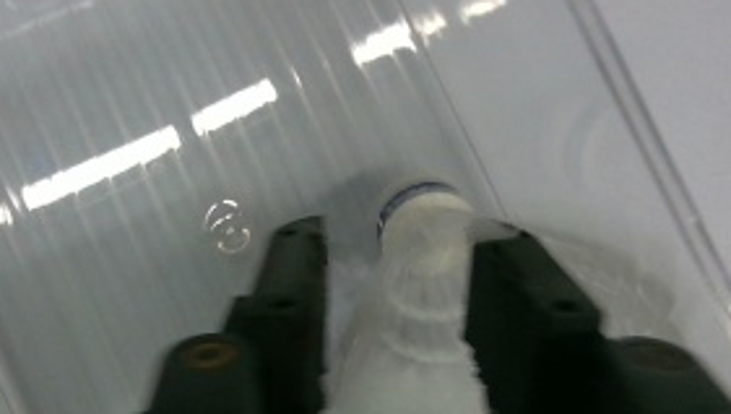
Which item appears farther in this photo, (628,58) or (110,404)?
(628,58)

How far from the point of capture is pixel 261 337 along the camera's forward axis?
7.8cm

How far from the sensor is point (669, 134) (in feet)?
0.605

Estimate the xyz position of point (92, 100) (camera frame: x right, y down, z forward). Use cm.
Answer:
(-8.1, -3.1, 16.6)

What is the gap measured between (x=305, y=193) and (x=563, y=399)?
108 millimetres

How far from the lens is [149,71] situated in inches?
6.65

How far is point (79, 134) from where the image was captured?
0.164 m

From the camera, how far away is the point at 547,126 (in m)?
0.180

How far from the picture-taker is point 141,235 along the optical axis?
0.534ft

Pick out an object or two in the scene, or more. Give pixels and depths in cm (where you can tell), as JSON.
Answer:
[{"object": "clear plastic tray", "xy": [92, 131]}, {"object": "white shuttlecock", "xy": [414, 308], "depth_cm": 16.6}]

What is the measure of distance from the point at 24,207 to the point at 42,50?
0.046 m

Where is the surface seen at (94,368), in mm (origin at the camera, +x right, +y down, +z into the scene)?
(-78, 47, 157)

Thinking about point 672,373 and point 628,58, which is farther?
point 628,58

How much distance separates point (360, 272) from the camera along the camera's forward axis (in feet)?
0.553

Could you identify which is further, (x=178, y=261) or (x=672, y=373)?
(x=178, y=261)

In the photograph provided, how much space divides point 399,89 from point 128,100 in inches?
3.19

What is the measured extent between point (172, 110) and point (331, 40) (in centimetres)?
5.2

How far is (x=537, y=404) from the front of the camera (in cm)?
7.7
